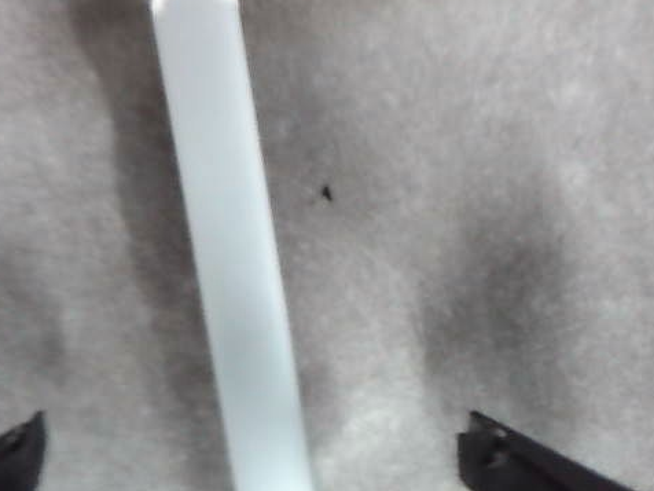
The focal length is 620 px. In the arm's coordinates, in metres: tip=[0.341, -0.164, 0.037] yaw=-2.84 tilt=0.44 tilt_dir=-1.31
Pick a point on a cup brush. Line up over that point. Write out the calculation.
Cup brush: at (238, 363)
Going straight down, the gripper lands at: (255, 426)
Gap right in the image ~ -0.003 m
Gap up in the image ~ 0.016 m
Image right, in the arm's axes = (cos(yaw), sin(yaw)) = (cos(-2.84), sin(-2.84)) = (-0.955, -0.297)
Image up, in the arm's axes = (-sin(yaw), cos(yaw)) = (0.297, -0.955)
Move = gap right * image right + gap up * image up = -0.003 * (-0.955, -0.297) + 0.016 * (0.297, -0.955) = (0.008, -0.014) m
New position = tip + move = (0.341, -0.164) + (0.008, -0.014) = (0.349, -0.178) m
Distance to move = sqrt(0.008**2 + (-0.014)**2) = 0.016 m
Already lined up (within 0.02 m)? 0.016 < 0.02, so yes
